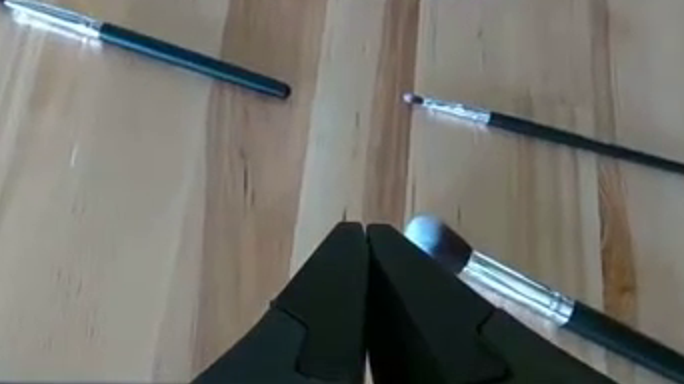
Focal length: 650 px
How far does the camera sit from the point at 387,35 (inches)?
11.7
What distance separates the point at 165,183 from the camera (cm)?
25.5
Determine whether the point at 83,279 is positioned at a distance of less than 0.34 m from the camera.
Yep.
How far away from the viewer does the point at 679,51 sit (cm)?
33.0
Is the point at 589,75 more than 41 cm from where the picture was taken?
Nope.
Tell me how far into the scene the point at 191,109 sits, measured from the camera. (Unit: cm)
26.7
